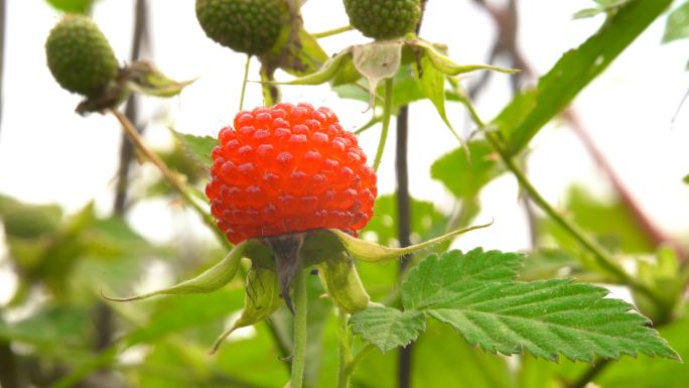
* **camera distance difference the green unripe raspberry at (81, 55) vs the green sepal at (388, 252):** 3.8 centimetres.
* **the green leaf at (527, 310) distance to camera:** 16.4 centimetres.
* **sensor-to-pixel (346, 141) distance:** 17.2 centimetres.
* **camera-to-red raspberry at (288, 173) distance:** 16.8 centimetres.
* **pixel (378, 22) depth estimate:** 17.9 centimetres.
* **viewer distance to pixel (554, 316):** 16.2 centimetres.
